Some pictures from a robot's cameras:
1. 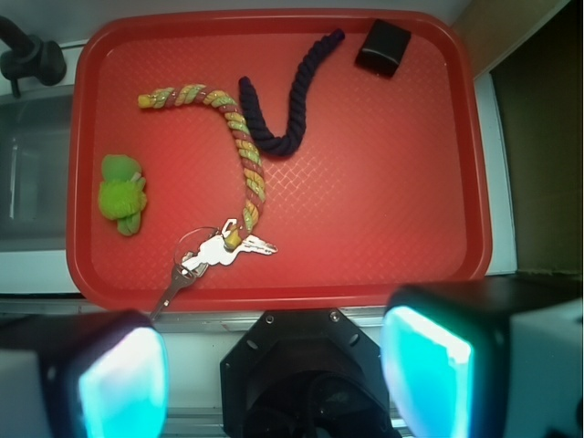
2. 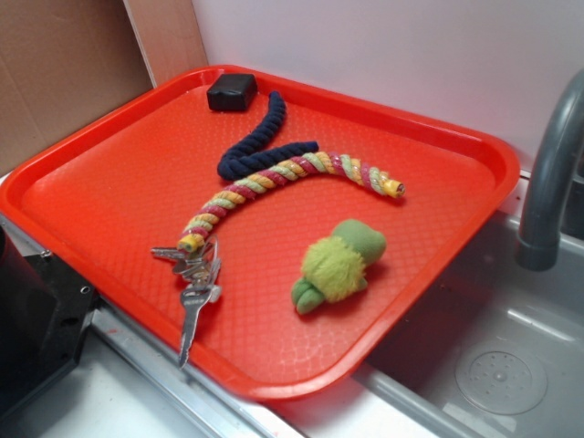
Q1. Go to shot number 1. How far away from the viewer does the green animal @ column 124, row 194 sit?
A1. 28.7 cm

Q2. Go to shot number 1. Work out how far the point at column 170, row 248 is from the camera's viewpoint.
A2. 29.8 cm

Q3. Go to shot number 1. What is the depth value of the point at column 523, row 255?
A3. 30.5 cm

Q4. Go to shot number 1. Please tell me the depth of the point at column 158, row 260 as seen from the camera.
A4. 29.7 cm

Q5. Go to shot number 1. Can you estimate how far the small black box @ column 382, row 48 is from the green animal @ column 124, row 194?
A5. 29.9 cm

